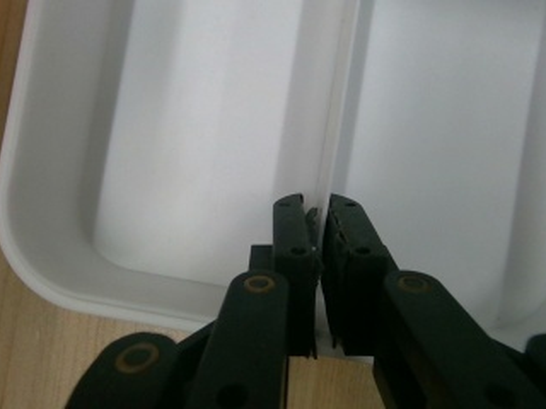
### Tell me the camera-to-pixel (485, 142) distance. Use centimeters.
12 centimeters

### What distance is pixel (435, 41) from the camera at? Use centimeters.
12 centimeters

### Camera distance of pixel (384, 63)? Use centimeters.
12 centimeters

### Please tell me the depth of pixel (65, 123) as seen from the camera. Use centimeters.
10 centimeters

